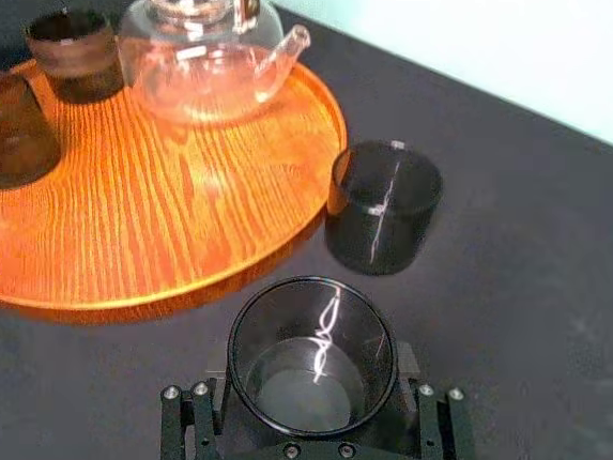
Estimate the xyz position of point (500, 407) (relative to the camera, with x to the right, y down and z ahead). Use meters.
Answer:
(0.099, 0.091, 0.217)

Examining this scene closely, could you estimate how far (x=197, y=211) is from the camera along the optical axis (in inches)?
11.64

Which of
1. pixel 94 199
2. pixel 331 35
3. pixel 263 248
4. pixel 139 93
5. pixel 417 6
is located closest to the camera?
pixel 263 248

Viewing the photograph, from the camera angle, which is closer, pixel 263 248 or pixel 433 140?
pixel 263 248

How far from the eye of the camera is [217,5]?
0.312 m

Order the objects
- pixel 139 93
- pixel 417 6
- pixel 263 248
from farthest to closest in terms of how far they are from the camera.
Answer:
pixel 417 6
pixel 139 93
pixel 263 248

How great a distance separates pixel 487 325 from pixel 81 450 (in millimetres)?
224

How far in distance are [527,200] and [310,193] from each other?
0.536ft

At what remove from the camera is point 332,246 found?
0.275m

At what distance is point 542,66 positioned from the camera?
0.381 meters

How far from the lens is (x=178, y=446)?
13.8 centimetres

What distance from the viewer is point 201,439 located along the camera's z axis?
0.142 meters

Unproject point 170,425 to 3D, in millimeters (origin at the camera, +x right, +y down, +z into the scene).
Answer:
(-47, 67, 143)

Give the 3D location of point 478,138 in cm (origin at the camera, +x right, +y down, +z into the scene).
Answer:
(14.9, -7.9, 36.7)

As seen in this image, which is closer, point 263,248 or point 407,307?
point 407,307

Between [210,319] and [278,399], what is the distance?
7.4 centimetres

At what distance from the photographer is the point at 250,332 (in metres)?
0.184

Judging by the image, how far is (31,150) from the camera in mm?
295

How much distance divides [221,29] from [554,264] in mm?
288

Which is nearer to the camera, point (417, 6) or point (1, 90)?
point (1, 90)

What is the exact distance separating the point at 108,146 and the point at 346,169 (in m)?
0.202

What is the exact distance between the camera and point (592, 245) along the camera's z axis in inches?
11.50

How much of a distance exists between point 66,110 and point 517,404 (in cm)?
40.9
